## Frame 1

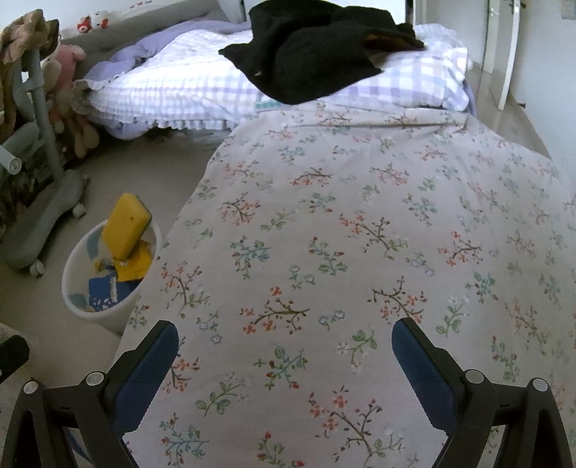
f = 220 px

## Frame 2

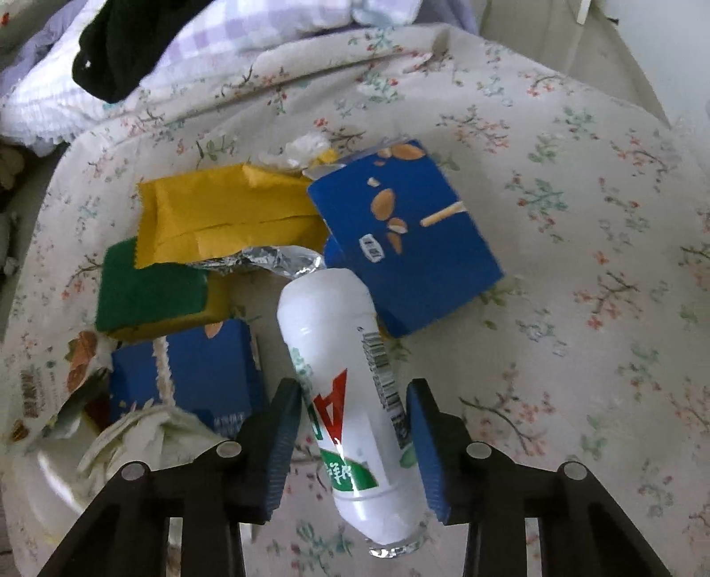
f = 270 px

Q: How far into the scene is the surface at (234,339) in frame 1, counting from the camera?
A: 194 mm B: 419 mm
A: A: 194 mm
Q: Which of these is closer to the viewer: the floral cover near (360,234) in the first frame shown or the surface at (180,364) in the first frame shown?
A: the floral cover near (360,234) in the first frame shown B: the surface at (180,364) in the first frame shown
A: B: the surface at (180,364) in the first frame shown
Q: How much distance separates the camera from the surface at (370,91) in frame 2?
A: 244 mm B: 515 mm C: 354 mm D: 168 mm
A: D: 168 mm
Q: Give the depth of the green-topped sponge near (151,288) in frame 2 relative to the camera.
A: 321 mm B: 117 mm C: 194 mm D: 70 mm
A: B: 117 mm
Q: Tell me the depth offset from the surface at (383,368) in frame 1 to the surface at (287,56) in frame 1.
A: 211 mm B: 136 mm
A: A: 211 mm
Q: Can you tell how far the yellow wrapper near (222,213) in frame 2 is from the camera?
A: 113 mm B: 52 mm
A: A: 113 mm
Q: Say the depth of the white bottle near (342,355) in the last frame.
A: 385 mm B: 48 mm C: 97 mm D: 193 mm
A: C: 97 mm
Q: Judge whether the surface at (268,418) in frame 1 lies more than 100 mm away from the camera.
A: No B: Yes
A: B: Yes
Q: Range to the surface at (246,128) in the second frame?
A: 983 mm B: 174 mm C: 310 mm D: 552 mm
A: B: 174 mm
